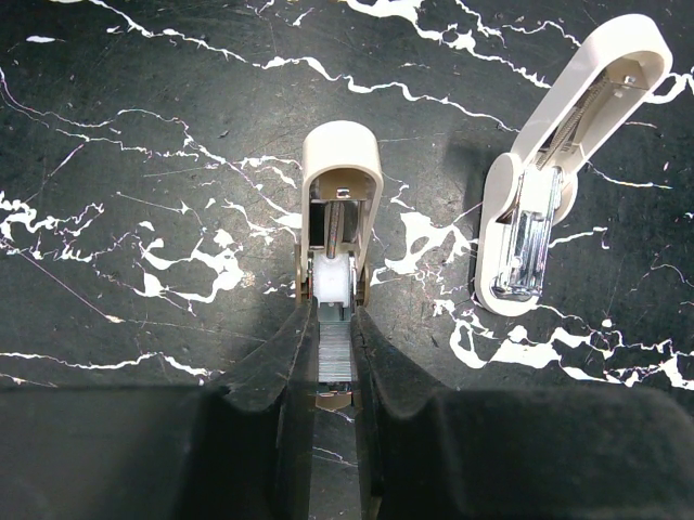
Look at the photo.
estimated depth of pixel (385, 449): 5 centimetres.
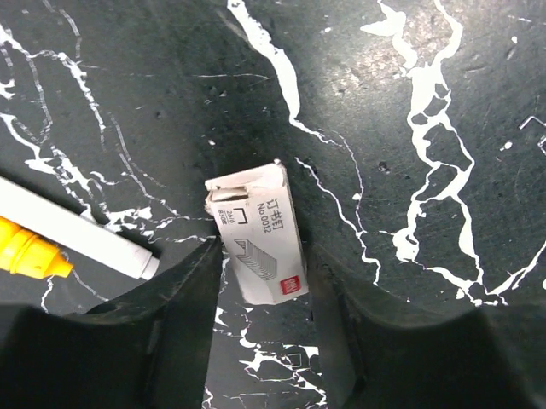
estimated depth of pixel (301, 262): 14 centimetres.
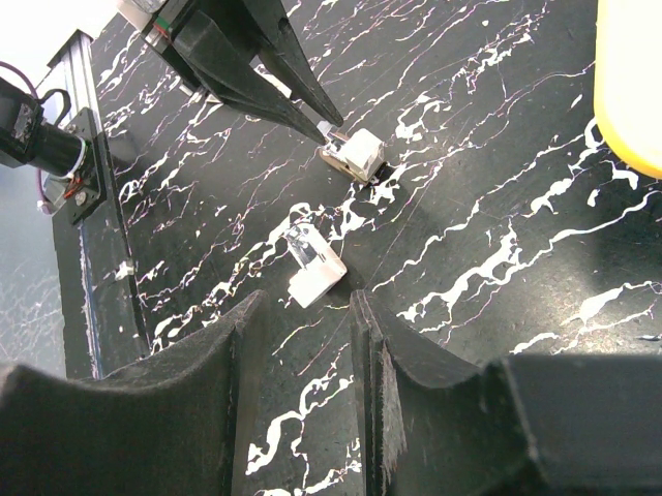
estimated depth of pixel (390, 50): 35 centimetres.
